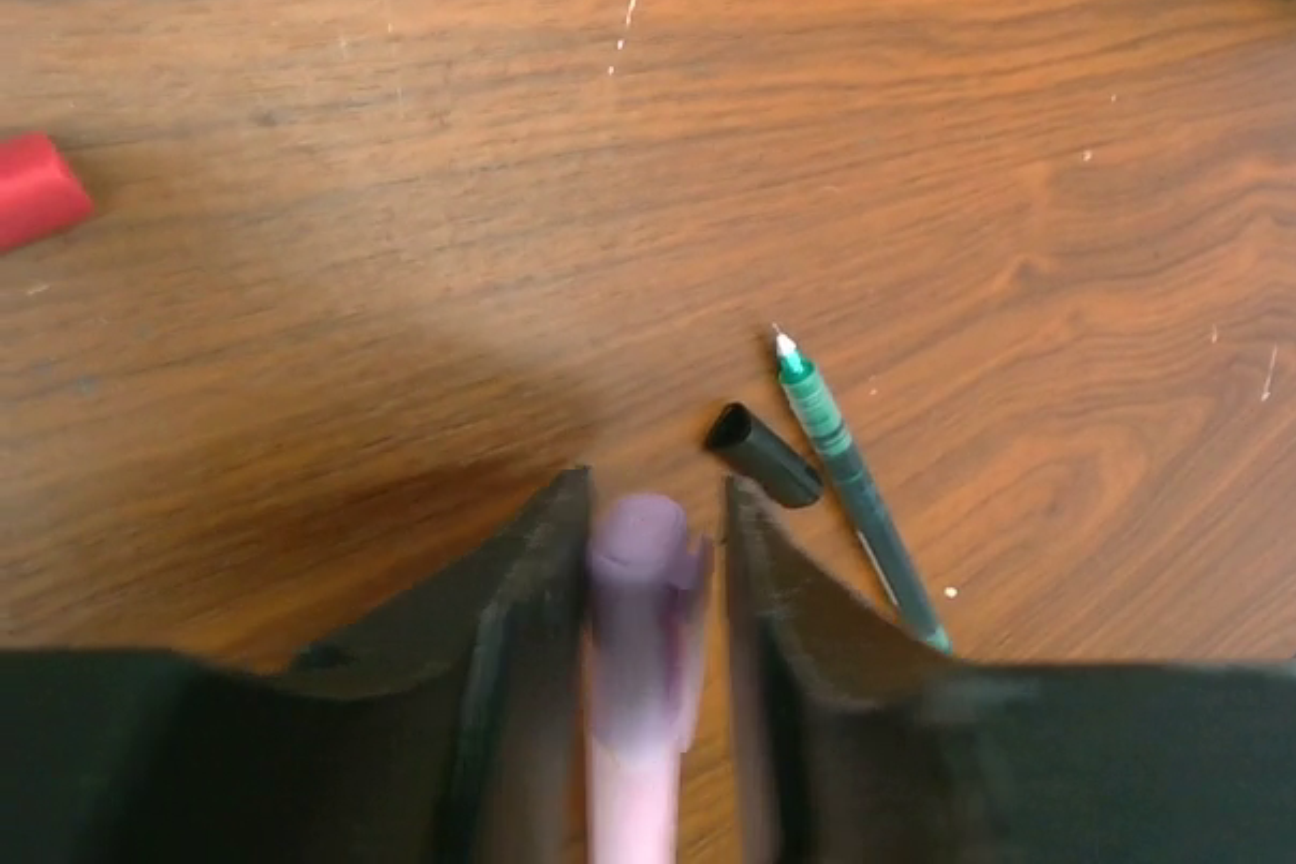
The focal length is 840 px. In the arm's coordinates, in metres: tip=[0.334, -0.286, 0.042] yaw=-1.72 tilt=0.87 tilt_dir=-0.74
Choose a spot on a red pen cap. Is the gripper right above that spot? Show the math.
Red pen cap: pixel (46, 200)
Spot straight below the gripper: (582, 458)
Gap right in the image ≈ -0.083 m
Gap up in the image ≈ 0.050 m
Image right, in the arm's axes = (cos(yaw), sin(yaw)) = (cos(-1.72), sin(-1.72)) = (-0.149, -0.989)
Image up, in the arm's axes = (-sin(yaw), cos(yaw)) = (0.989, -0.149)
Move = gap right × image right + gap up × image up = -0.083 × (-0.149, -0.989) + 0.050 × (0.989, -0.149) = (0.062, 0.075) m
Goal = tip + move = (0.334, -0.286) + (0.062, 0.075) = (0.396, -0.211) m
Length of the move = √(0.062² + 0.075²) = 0.097 m
Lined up (within 0.02 m)? 0.097 ≥ 0.02, so no
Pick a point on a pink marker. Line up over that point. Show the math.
Pink marker: pixel (651, 569)
Spot straight below the gripper: (582, 458)
Gap right in the image ≈ -0.014 m (as if seen from straight overhead; perspective puts the point's pixel right of the landing spot)
Gap up in the image ≈ -0.003 m
Image right, in the arm's axes = (cos(yaw), sin(yaw)) = (cos(-1.72), sin(-1.72)) = (-0.149, -0.989)
Image up, in the arm's axes = (-sin(yaw), cos(yaw)) = (0.989, -0.149)
Move = gap right × image right + gap up × image up = -0.014 × (-0.149, -0.989) + (-0.003) × (0.989, -0.149) = (-0.001, 0.014) m
Goal = tip + move = (0.334, -0.286) + (-0.001, 0.014) = (0.333, -0.272) m
Length of the move = √((-0.001)² + 0.014²) = 0.014 m
Lined up already (within 0.02 m)? 0.014 < 0.02, so yes
